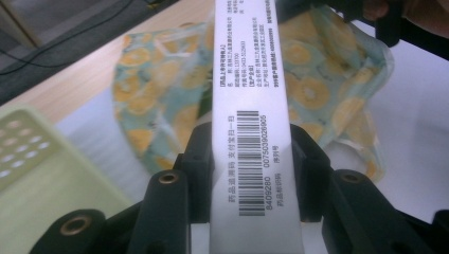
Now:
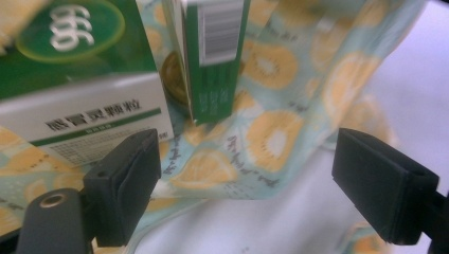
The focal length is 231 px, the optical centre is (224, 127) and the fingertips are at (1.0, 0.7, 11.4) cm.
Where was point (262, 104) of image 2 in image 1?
[302, 118]
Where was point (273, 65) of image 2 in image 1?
[314, 94]
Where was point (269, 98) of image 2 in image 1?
[307, 115]
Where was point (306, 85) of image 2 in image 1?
[330, 109]
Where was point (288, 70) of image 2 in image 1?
[322, 98]
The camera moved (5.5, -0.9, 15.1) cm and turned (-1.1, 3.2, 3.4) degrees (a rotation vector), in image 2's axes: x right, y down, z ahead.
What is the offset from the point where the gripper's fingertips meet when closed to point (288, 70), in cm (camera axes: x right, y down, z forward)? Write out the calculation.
Match in image 1: (322, 98)
Lens distortion: too large to triangulate
Estimated depth ≈ 20.8 cm
Right of the camera = (x - centre x) * depth / focal length = (288 - 224) * 20.8 / 231 = 5.8 cm
Down from the camera = (y - centre y) * depth / focal length = (70 - 127) * 20.8 / 231 = -5.1 cm
Offset = (right, down, depth) - fingertips = (5.8, -5.1, 20.8) - (1.0, 0.7, 11.4) = (4.8, -5.8, 9.4) cm
Between the fingers? no
